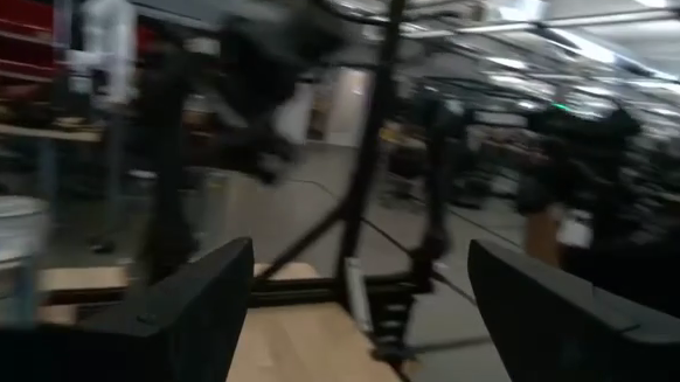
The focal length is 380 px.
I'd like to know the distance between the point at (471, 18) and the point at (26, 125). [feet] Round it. Approximately 16 feet.
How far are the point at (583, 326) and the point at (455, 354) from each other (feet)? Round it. They're about 8 feet apart.
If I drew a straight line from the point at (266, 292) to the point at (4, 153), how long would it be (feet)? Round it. 10 feet or so.
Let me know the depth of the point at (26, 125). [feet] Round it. Its depth is about 7 feet.
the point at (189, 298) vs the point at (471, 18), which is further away Probably the point at (471, 18).
